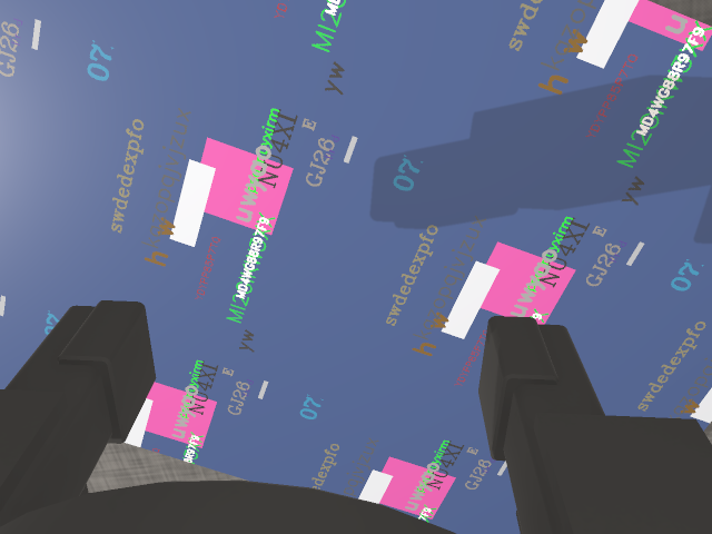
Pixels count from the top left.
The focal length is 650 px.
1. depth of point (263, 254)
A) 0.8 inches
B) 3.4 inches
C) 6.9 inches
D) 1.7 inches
C) 6.9 inches
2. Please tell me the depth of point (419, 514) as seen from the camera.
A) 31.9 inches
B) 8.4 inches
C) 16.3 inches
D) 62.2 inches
B) 8.4 inches
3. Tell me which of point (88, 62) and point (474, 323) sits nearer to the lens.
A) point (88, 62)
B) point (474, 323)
A) point (88, 62)
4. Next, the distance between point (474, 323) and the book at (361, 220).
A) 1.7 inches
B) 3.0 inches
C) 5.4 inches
A) 1.7 inches
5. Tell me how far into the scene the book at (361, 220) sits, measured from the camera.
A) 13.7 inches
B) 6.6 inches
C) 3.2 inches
B) 6.6 inches
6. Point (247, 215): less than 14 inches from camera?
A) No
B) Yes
B) Yes
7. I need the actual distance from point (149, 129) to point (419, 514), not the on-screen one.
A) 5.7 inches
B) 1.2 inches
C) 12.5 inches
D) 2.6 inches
A) 5.7 inches
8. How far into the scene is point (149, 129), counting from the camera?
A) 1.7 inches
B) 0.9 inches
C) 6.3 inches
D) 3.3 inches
C) 6.3 inches
